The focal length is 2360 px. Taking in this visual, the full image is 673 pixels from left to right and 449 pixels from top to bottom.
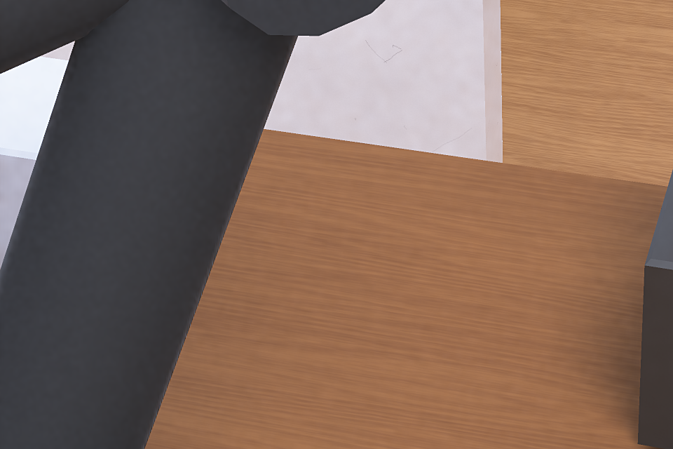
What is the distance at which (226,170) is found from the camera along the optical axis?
0.663m

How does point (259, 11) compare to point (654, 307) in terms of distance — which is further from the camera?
point (654, 307)

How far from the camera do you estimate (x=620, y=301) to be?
1.004 meters

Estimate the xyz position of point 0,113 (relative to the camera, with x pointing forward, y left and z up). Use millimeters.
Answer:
(987, 141, 47)

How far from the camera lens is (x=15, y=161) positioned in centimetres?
96.9

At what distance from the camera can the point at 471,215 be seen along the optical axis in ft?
3.446

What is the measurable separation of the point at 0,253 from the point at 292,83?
29.66 inches

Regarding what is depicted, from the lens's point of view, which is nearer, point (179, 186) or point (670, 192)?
point (179, 186)

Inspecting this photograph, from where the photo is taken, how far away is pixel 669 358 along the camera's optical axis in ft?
2.962

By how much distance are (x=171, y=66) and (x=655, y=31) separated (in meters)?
1.687

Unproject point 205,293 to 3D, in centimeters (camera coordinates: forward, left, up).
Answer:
(102.3, 5.7, -3.0)

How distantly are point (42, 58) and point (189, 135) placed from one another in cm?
37.8

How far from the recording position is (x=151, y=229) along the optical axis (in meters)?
0.660

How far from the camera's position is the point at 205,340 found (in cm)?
100.1

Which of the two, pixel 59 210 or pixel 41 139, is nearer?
pixel 59 210

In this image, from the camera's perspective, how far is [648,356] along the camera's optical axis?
2.971ft

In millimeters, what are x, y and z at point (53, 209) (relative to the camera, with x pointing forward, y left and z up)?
(667, 80, 4)

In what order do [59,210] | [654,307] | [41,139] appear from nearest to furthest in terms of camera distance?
[59,210] < [654,307] < [41,139]

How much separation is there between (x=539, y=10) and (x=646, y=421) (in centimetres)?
142.0

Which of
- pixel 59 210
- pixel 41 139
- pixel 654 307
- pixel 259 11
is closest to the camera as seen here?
pixel 259 11

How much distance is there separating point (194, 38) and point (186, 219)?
5.7 cm

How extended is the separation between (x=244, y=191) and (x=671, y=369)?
24.8cm

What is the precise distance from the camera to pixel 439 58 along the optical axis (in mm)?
1690
